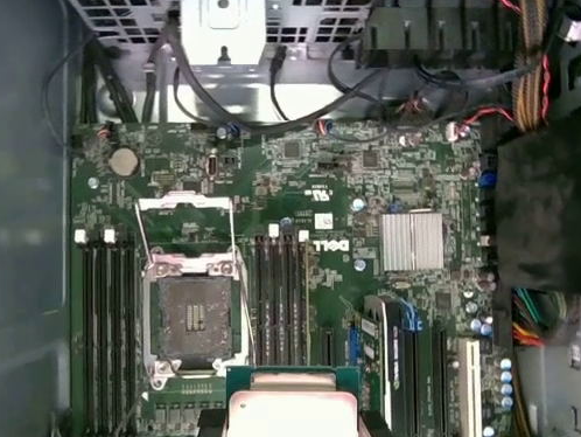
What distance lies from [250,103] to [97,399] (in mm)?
246

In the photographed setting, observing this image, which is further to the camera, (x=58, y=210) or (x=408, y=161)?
(x=408, y=161)

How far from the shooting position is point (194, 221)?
13.27 inches

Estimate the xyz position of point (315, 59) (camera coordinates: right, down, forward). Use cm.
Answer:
(1.9, -12.5, 37.0)

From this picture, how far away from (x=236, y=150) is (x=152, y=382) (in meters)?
0.179

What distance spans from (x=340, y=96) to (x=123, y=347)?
0.249 m

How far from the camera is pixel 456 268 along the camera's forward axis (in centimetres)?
34.9

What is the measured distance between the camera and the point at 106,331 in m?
0.324

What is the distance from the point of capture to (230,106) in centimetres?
36.0

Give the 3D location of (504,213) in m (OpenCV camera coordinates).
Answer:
(0.143, -0.003, 0.318)

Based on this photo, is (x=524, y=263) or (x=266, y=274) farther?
(x=266, y=274)

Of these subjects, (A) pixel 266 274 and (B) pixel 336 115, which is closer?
(A) pixel 266 274

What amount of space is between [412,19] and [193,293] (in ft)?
0.750

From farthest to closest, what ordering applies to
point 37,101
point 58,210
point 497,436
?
point 497,436
point 58,210
point 37,101

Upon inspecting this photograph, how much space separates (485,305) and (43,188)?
321 mm

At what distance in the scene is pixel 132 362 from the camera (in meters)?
0.322

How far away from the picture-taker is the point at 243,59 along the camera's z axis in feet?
0.875

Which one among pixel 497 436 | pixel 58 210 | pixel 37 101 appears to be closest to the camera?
pixel 37 101

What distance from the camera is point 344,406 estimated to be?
0.147m

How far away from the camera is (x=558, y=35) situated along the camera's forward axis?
0.290m

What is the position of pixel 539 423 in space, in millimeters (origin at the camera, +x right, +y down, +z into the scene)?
(173, 143, 323)

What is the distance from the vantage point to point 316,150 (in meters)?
0.349

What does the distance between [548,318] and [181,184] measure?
263mm
